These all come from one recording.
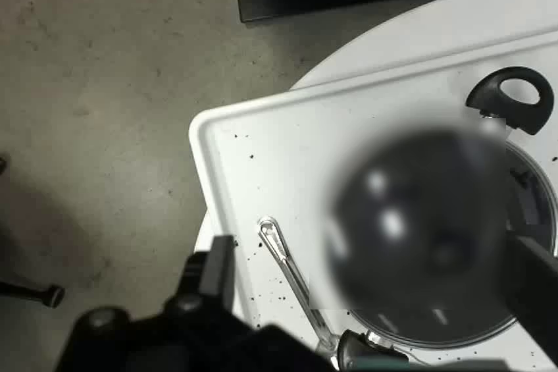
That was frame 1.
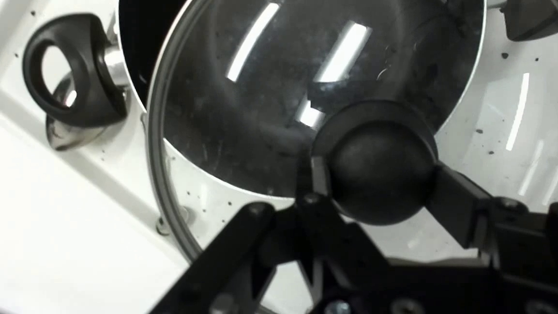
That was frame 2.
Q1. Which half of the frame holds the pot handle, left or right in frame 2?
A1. left

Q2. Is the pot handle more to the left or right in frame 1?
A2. right

